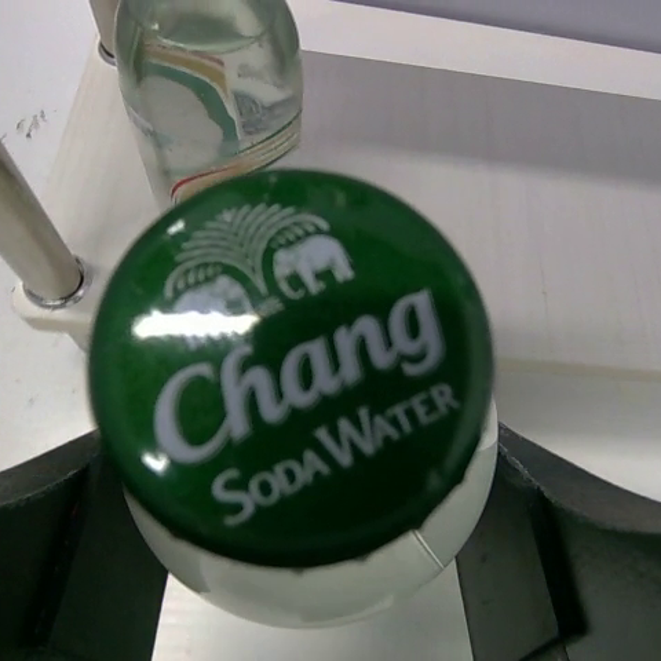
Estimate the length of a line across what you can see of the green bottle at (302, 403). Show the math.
Physical size ≈ 6.9 cm
Edges: (228, 180), (373, 613)
Size in pixels = √((373 - 228)² + (613 - 180)²) = 457 px
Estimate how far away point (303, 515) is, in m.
0.07
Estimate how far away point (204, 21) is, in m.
0.17
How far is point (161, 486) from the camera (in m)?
0.07
